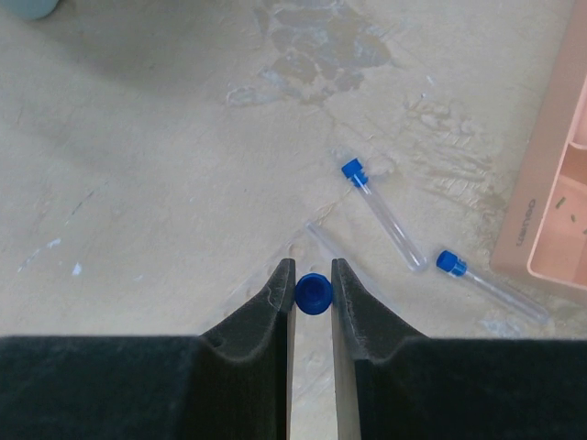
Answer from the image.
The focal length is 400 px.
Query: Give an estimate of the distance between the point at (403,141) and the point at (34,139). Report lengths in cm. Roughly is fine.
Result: ~24 cm
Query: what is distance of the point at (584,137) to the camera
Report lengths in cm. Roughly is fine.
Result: ~24 cm
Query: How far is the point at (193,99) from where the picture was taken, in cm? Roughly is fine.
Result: ~26 cm
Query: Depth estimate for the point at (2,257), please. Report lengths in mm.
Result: ~252 mm
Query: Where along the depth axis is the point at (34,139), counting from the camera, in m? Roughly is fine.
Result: ~0.26 m
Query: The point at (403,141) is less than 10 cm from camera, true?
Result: No
